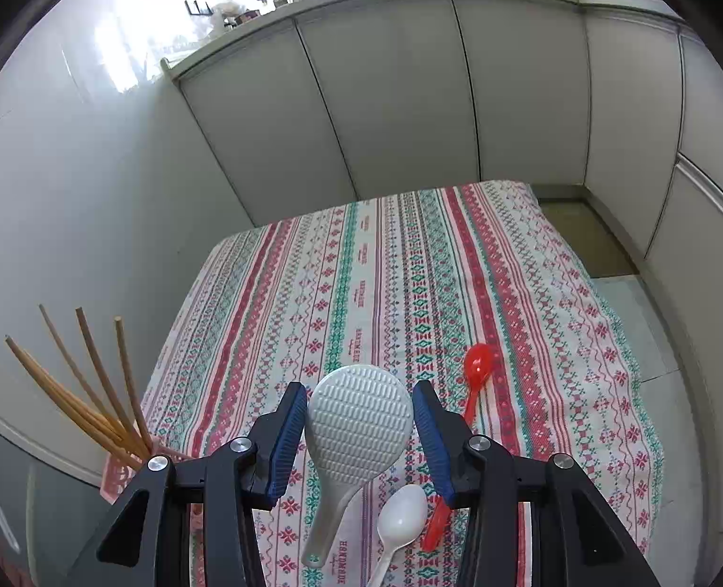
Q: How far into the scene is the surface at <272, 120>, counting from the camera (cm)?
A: 73.1
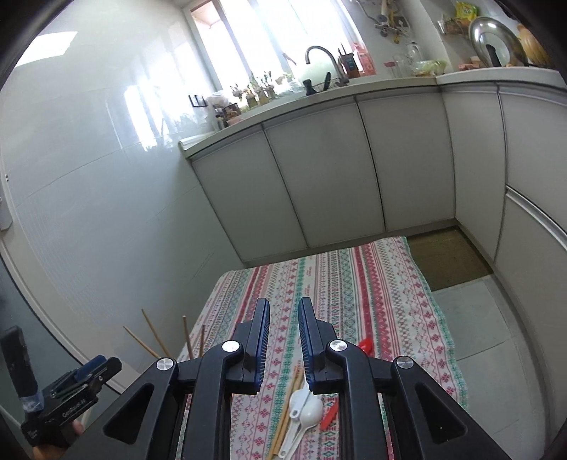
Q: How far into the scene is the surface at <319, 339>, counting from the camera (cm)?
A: 7.8
